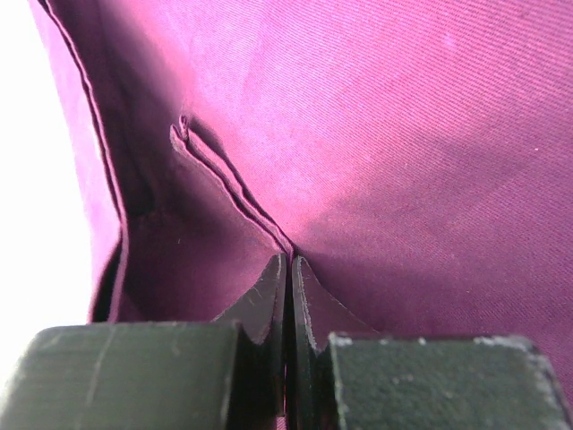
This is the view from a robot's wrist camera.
(1) Estimate the camera's range to the spot at pixel (493, 227).
A: 11.9 cm
B: 8.3 cm
Solution: B: 8.3 cm
(2) Distance of the spot at pixel (503, 300) from the lens?
A: 16.1 cm
B: 8.8 cm
Solution: B: 8.8 cm
(3) From the camera, how far is the spot at pixel (463, 187)?
A: 8.5 cm
B: 5.3 cm
C: 13.7 cm
D: 22.1 cm
Solution: A: 8.5 cm
